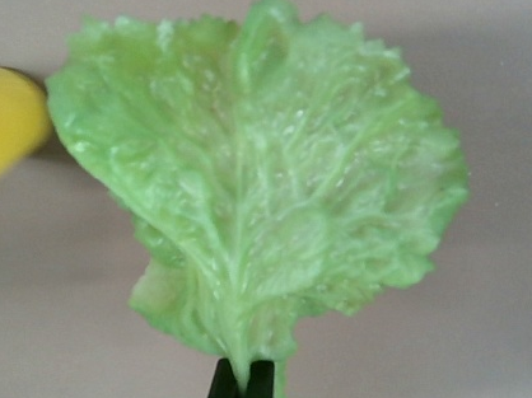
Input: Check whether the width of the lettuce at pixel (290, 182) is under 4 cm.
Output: Nope.
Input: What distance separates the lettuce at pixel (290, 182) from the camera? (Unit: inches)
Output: Close to 5.0 in.
